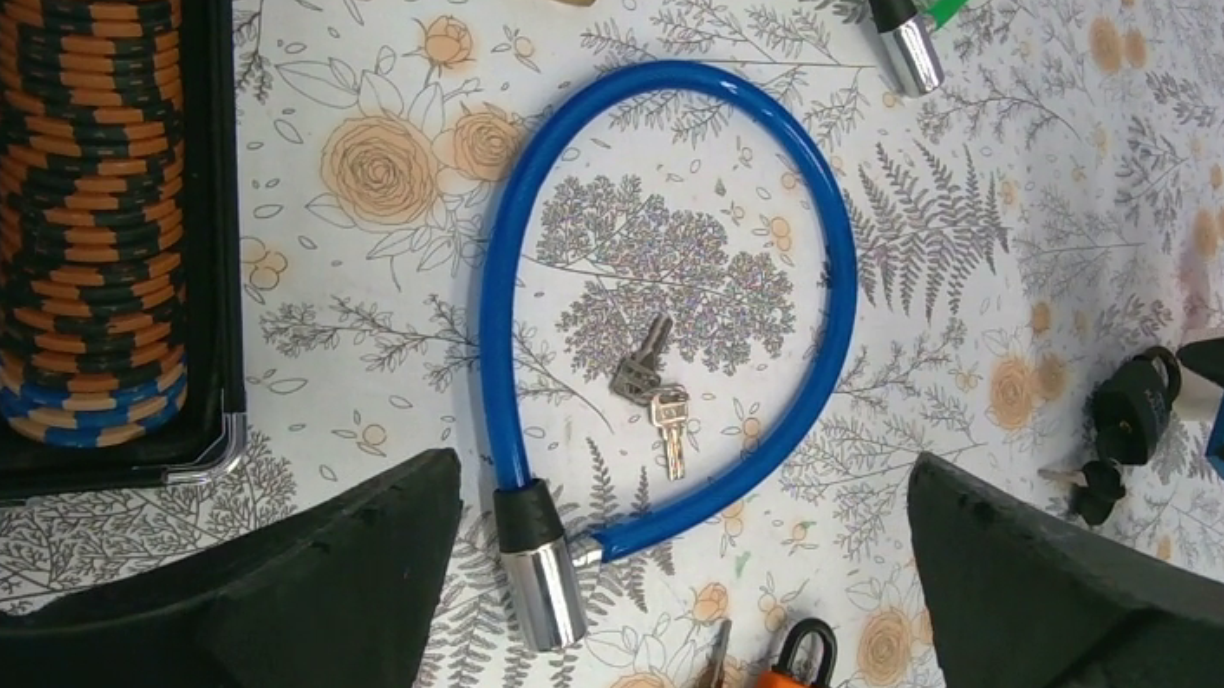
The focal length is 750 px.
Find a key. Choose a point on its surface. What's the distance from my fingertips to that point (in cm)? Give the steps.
Where the fingertips would meet: at (677, 467), depth: about 14.9 cm
Key: at (671, 399), depth: about 31.8 cm
Ahead = object depth - fingertip depth = 31.8 - 14.9 = 16.9 cm
Right of the fingertips: about -0.5 cm
Down from the fingertips: about -0.8 cm
Total distance = sqrt(ahead^2 + right^2 + down^2) = sqrt(16.9^2 + (-0.5)^2 + (-0.8)^2) = 16.9 cm
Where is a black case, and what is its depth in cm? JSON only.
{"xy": [7, 468], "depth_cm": 17.7}
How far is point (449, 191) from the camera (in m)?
0.27
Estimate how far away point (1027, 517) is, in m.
0.10
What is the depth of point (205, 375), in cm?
20.8
